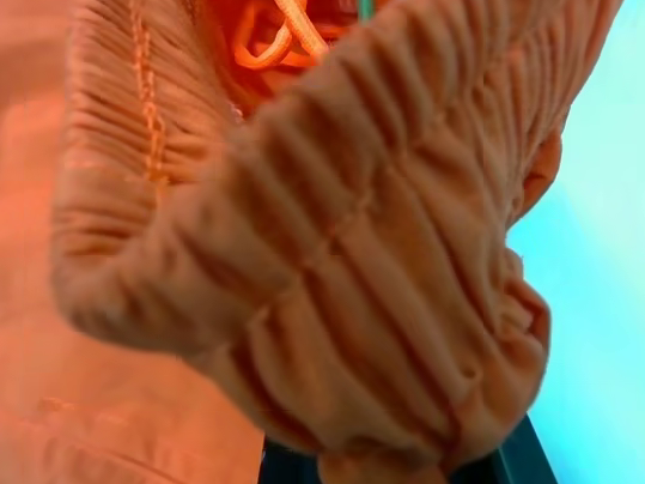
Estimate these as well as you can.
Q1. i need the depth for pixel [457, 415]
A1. I'd estimate 6.0cm.

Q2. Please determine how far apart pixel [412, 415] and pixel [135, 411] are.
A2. They're about 11.3cm apart.

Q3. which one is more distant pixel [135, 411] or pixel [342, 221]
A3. Pixel [135, 411], it's more distant.

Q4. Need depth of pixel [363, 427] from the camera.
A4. The camera is 5.9cm from pixel [363, 427].

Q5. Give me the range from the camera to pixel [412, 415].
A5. That's 6.0cm.

